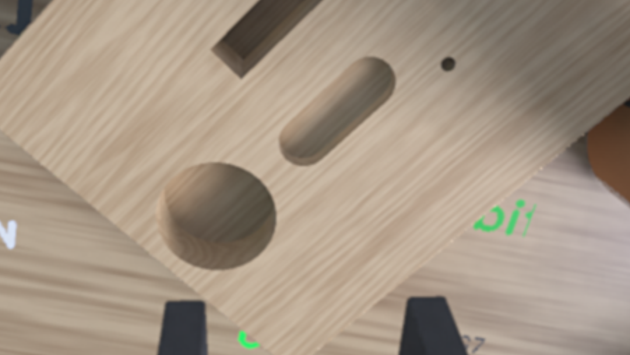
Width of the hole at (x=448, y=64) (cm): 0.4 centimetres
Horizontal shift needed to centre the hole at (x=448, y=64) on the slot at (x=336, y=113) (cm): 3.4 centimetres
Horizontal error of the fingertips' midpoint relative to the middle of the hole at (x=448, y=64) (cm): 5.3 centimetres
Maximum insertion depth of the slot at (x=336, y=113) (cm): 0.6 centimetres
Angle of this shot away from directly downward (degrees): 25 degrees
